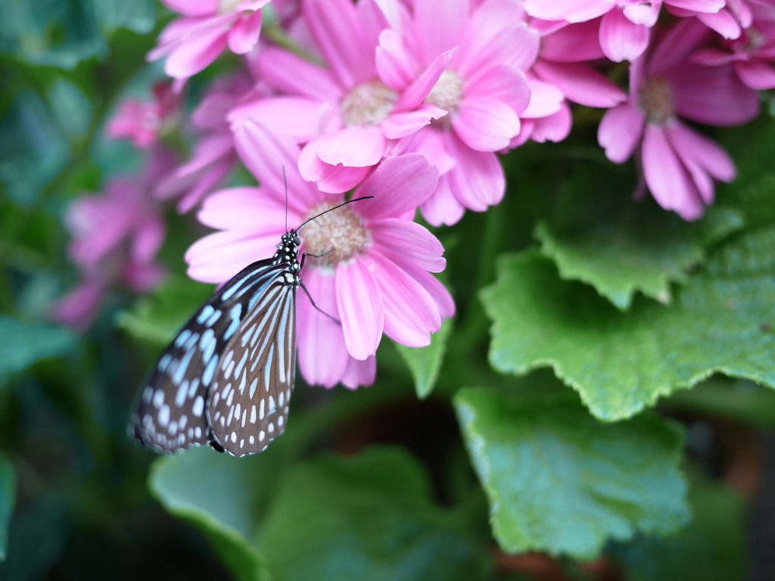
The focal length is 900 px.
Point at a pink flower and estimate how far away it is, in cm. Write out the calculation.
Pixel: (351, 259)
Edge pixels: (228, 189), (440, 326)
Apparent size = √((440 − 228)² + (326 − 189)²) = 252 px
Actual size ≈ 4.6 cm
Distance from the camera = focal length × actual size ÷ apparent size = 900 × 4.6 ÷ 252 = 16.4 cm
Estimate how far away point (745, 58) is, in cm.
17.2
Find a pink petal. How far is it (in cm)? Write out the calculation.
Pixel: (321, 331)
Edge pixels: (315, 268), (325, 386)
Apparent size = √((325 − 315)² + (386 − 268)²) = 118 px
Actual size ≈ 2.2 cm
Distance from the camera = focal length × actual size ÷ apparent size = 900 × 2.2 ÷ 118 = 16.8 cm
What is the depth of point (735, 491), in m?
0.25
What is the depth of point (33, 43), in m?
0.26
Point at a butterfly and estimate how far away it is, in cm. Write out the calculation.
Pixel: (229, 363)
Edge pixels: (169, 452), (364, 196)
Apparent size = √((364 − 169)² + (452 − 196)²) = 322 px
Actual size ≈ 6.1 cm
Distance from the camera = focal length × actual size ÷ apparent size = 900 × 6.1 ÷ 322 = 17.0 cm
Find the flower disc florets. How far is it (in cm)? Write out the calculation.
Pixel: (334, 234)
Edge pixels: (303, 233), (370, 237)
Apparent size = √((370 − 303)² + (237 − 233)²) = 67 px
Actual size ≈ 1.3 cm
Distance from the camera = focal length × actual size ÷ apparent size = 900 × 1.3 ÷ 67 = 17.5 cm
